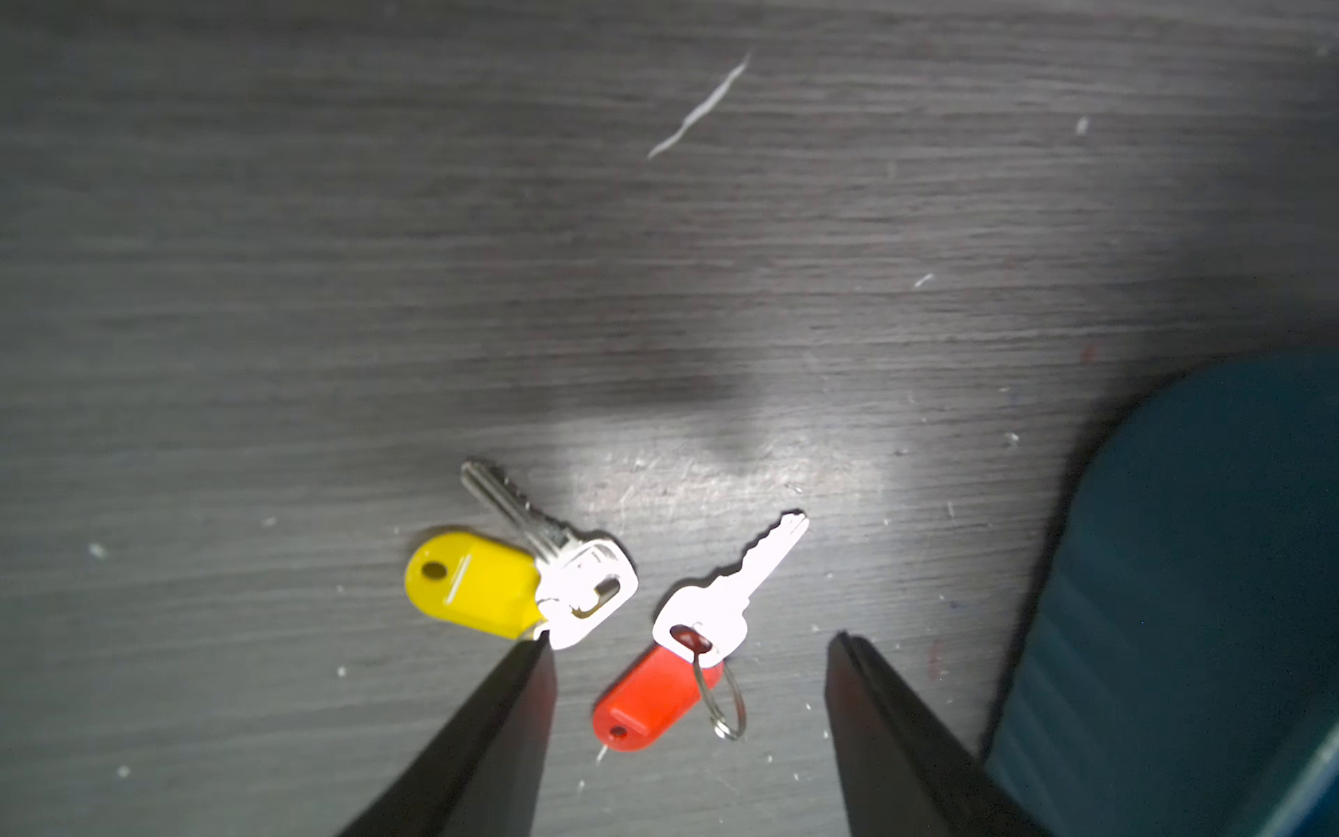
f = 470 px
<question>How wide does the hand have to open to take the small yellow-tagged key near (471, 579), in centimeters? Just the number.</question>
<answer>3.1</answer>
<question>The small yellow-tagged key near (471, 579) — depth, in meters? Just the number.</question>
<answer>0.117</answer>
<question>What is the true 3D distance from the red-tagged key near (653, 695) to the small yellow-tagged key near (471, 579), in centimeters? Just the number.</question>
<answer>6.5</answer>
